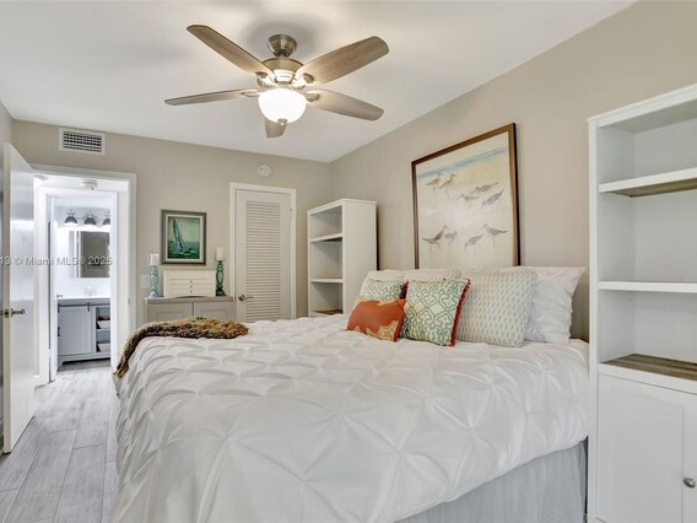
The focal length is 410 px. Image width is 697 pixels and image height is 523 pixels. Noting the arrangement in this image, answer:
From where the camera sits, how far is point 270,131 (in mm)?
2827

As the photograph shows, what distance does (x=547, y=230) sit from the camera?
2.49 meters

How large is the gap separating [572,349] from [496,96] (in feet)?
5.81

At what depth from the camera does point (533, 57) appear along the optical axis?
8.39 ft

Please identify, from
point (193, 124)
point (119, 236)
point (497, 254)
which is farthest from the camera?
point (119, 236)

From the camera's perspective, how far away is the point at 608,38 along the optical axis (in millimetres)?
2182

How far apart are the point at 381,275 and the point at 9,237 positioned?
2578 millimetres

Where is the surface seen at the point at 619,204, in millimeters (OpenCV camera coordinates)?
(1250, -264, 1913)

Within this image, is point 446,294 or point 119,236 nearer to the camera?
point 446,294

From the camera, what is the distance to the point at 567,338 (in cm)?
209

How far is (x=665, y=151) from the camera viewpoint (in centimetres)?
190

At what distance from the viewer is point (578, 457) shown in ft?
6.04

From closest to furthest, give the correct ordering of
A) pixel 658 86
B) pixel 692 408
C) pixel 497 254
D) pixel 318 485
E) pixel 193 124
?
pixel 318 485, pixel 692 408, pixel 658 86, pixel 497 254, pixel 193 124

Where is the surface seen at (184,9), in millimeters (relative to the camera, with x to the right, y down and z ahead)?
(-819, -1260, 2062)

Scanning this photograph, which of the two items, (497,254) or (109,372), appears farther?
(109,372)

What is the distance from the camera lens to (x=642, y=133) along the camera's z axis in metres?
1.97

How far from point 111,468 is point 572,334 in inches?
112

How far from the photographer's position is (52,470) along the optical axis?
2.47 m

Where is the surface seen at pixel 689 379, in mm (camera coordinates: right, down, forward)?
(1236, 430, 1504)

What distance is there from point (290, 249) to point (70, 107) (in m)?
2.43

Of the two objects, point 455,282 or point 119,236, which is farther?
point 119,236

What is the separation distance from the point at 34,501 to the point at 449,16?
3.31 meters

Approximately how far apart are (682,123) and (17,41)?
346 centimetres
